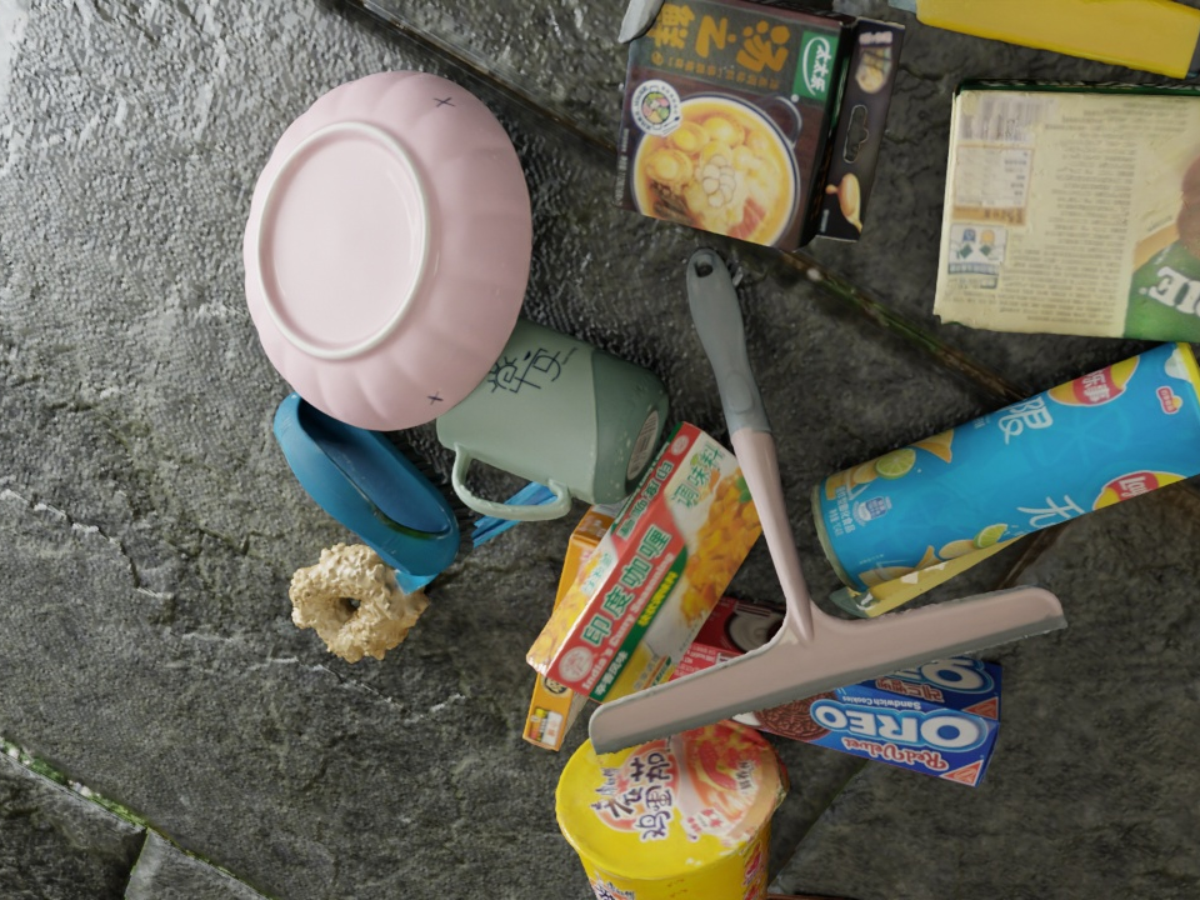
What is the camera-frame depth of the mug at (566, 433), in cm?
63.2
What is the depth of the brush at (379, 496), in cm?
67.4
